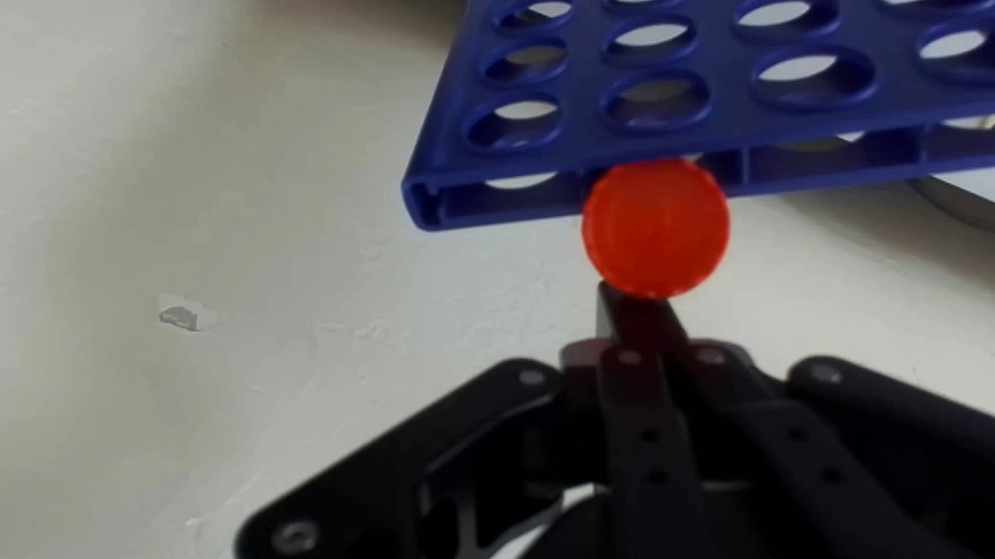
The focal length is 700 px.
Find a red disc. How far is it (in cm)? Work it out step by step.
Position in the image: (654, 229)
Opposite edges: (583, 239), (728, 220)
Size in pixels = √((728 - 583)² + (239 - 220)²) = 146 px
Real size ≈ 3.1 cm
Distance = focal length × real size / size in pixels = 700 × 3.1 / 146 = 14.9 cm
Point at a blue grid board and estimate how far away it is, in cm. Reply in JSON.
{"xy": [692, 96], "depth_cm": 16.7}
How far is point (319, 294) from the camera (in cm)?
28.2
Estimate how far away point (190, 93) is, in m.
0.33
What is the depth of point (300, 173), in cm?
32.1
